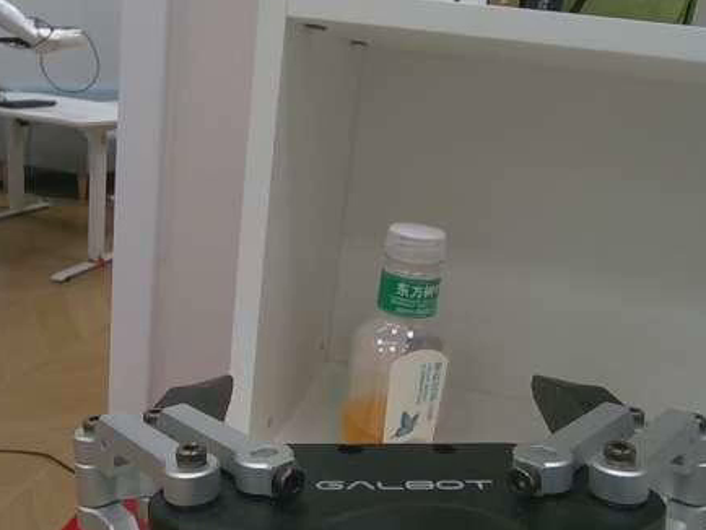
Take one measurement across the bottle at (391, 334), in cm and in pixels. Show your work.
Actual size ≈ 5.8 cm
Endpoints: (358, 330), (441, 342)
Size in pixels = sqrt((441 - 358)^2 + (342 - 330)^2) = 84 px
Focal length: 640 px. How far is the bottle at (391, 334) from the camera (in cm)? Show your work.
Distance = focal length * actual size / size in pixels = 640 * 5.8 / 84 = 44.2 cm
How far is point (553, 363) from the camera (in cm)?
64.0
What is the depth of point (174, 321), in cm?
74.1
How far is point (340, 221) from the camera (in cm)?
64.1
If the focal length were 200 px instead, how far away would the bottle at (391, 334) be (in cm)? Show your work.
Distance = focal length * actual size / size in pixels = 200 * 5.8 / 84 = 13.8 cm
